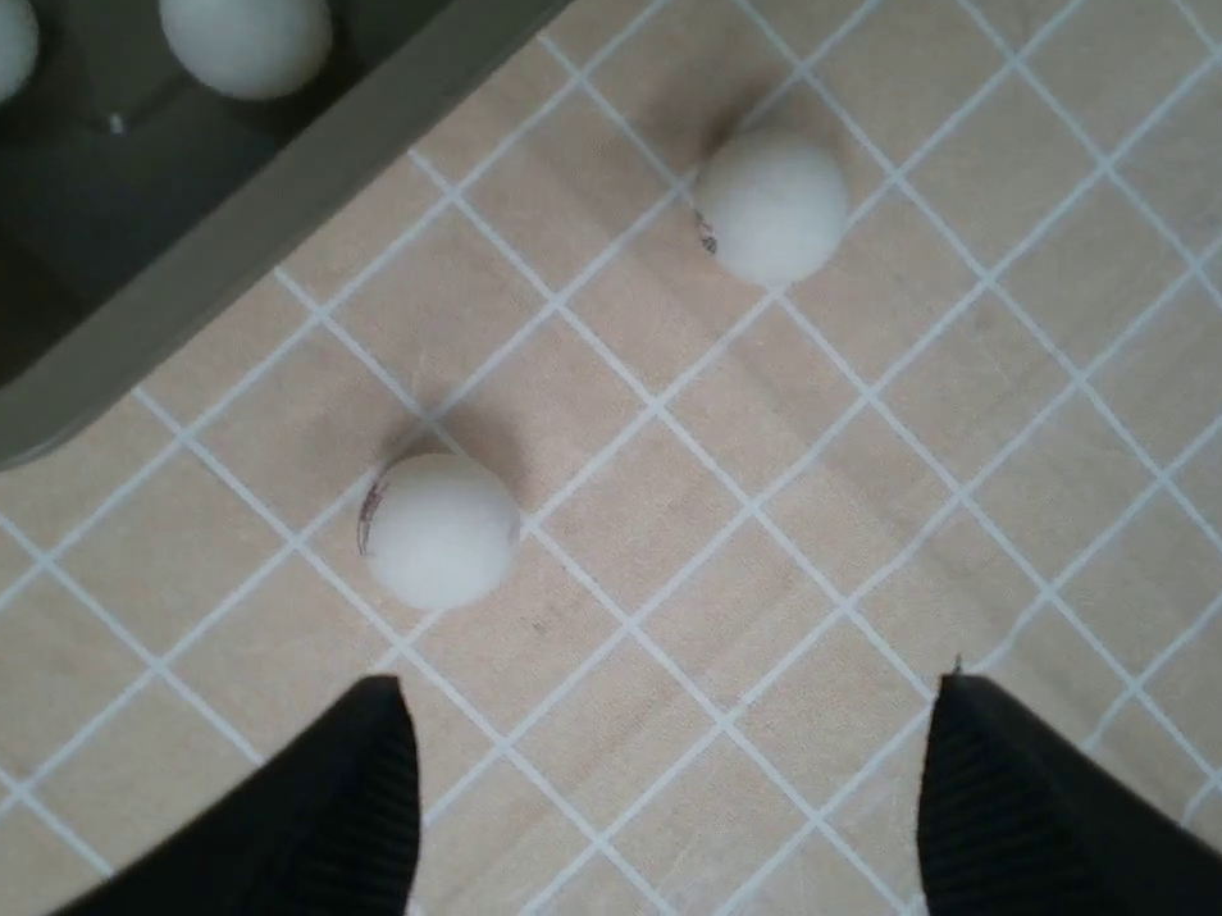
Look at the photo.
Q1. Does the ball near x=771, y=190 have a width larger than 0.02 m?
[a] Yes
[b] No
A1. [a] Yes

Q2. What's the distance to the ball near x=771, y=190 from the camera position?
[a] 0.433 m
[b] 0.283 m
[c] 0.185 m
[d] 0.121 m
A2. [b] 0.283 m

